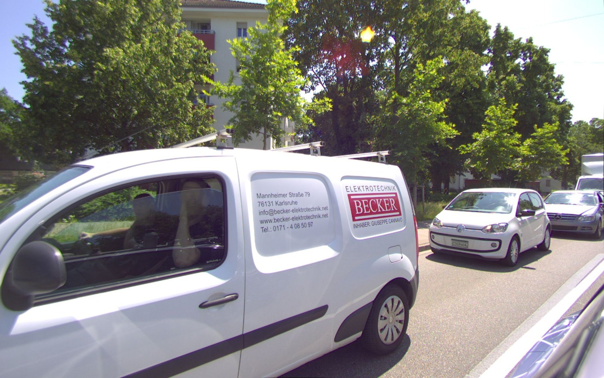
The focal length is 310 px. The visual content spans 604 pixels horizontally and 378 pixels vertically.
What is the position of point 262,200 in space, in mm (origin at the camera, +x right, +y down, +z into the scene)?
(-225, 91, 2010)

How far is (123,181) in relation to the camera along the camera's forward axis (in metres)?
1.63

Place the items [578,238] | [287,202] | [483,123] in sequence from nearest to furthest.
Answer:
[287,202]
[578,238]
[483,123]

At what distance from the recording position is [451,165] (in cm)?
2530

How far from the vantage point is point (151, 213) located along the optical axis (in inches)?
95.7

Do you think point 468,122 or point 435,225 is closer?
point 435,225

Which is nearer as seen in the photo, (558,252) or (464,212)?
(464,212)

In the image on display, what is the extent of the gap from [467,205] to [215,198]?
7749mm

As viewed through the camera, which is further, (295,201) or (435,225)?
(435,225)

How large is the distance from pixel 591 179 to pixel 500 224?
53.9 ft

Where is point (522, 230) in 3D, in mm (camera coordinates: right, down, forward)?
(4344, 843, 6054)

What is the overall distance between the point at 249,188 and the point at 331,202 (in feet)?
2.43

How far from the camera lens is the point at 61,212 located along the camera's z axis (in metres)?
1.39

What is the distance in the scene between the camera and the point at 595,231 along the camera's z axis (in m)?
9.26

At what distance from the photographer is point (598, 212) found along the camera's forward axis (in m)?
9.37

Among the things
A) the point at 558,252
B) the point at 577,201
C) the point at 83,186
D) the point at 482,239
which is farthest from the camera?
the point at 577,201

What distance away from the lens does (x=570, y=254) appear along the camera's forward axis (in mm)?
7001

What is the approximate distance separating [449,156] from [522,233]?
20.7 metres

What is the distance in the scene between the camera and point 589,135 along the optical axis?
157 feet

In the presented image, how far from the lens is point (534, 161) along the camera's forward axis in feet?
76.0

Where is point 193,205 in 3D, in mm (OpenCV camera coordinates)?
(-671, 125, 2004)

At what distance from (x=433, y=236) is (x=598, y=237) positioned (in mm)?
6520

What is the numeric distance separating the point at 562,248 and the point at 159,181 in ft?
31.3
